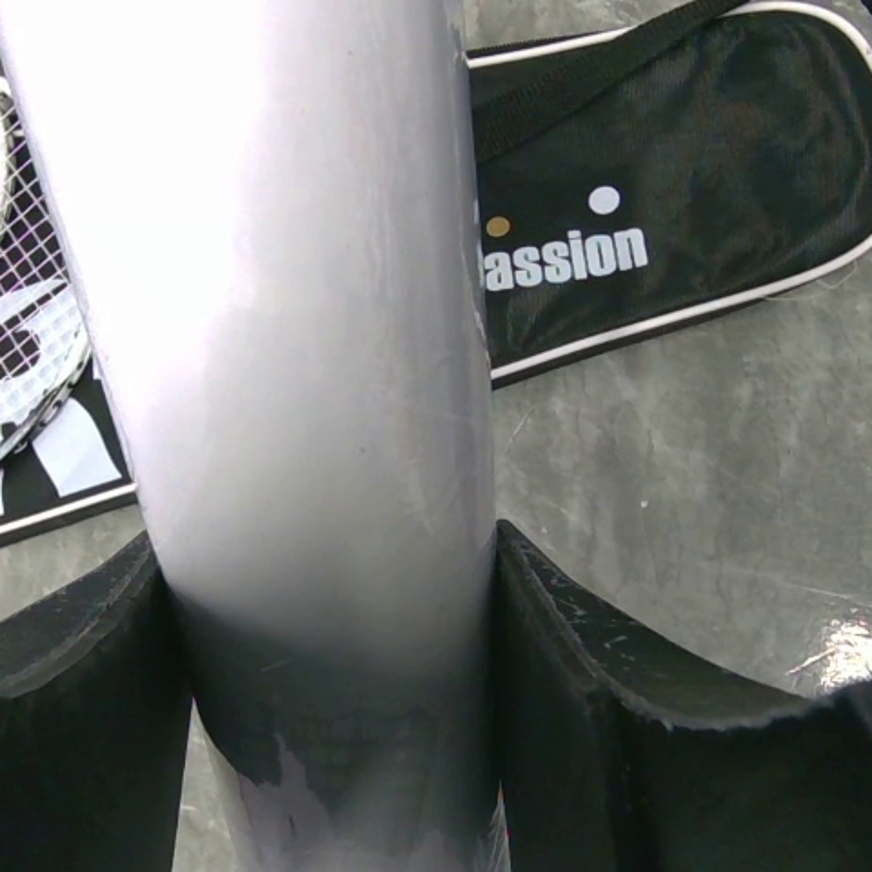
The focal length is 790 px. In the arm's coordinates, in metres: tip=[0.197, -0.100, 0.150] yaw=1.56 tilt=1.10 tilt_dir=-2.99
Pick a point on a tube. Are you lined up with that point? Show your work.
Tube: at (271, 327)
Where the gripper would land if lowered vertically: (352, 532)
Gap right in the image: about 0.013 m (as if seen from straight overhead; perspective puts the point's pixel left of the landing spot)
Gap up in the image: about 0.019 m
Image right, in the arm's axes = (cos(yaw), sin(yaw)) = (cos(1.56), sin(1.56)) = (0.011, 1.000)
Image up, in the arm's axes = (-sin(yaw), cos(yaw)) = (-1.000, 0.011)
Move = gap right * image right + gap up * image up = 0.013 * (0.011, 1.000) + 0.019 * (-1.000, 0.011) = (-0.019, 0.013) m
New position = tip + move = (0.197, -0.100) + (-0.019, 0.013) = (0.178, -0.087) m
Length of the move = sqrt((-0.019)^2 + 0.013^2) = 0.023 m
Lined up (within 0.02 m)? 0.023 >= 0.02, so no
